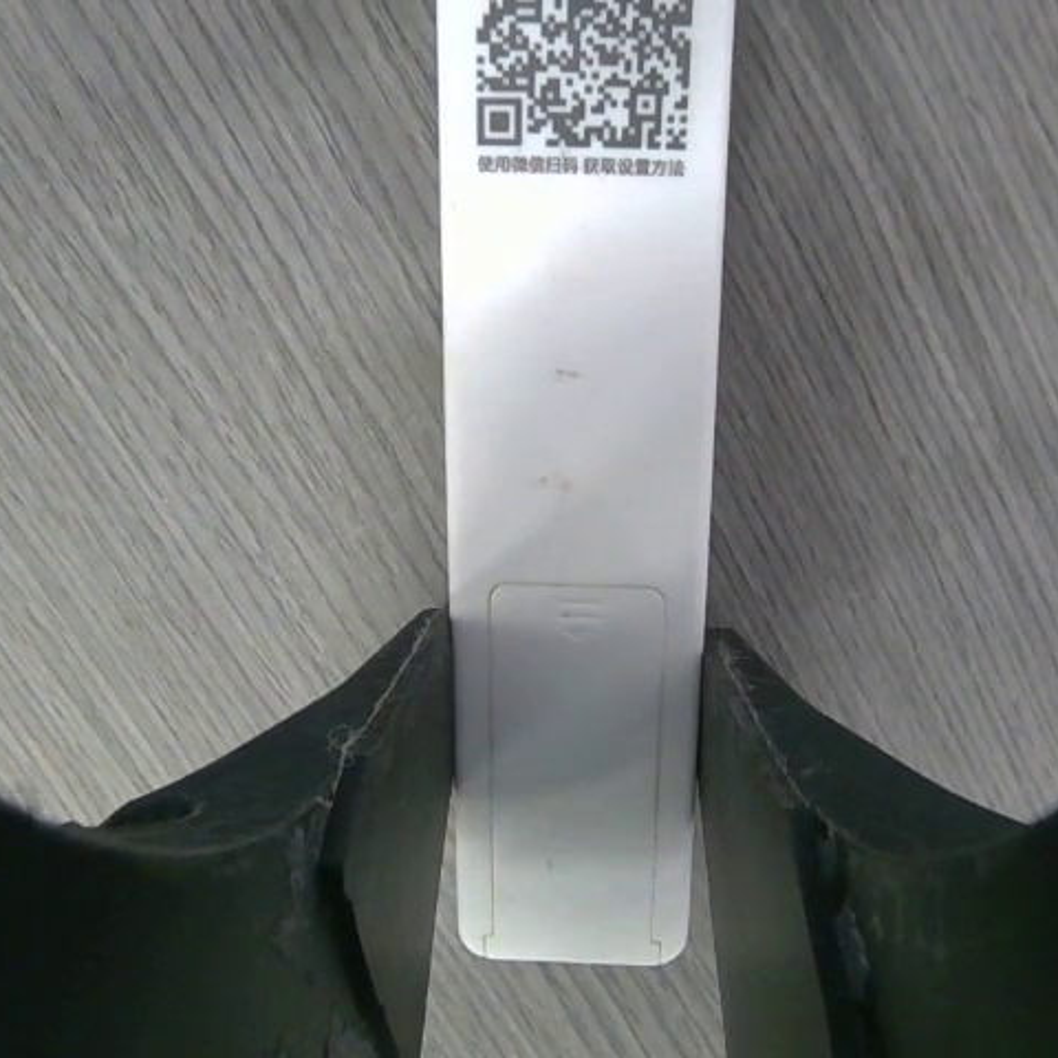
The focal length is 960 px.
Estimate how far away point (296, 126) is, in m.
0.135
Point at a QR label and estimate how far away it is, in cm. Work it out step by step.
Location: (580, 60)
Endpoints: (476, 72), (688, 76)
Apparent size = √((688 - 476)² + (76 - 72)²) = 212 px
Real size ≈ 2.5 cm
Distance from the camera = focal length · real size / apparent size = 960 · 2.5 / 212 = 11.3 cm
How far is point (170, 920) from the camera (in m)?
0.049
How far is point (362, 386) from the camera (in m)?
0.145
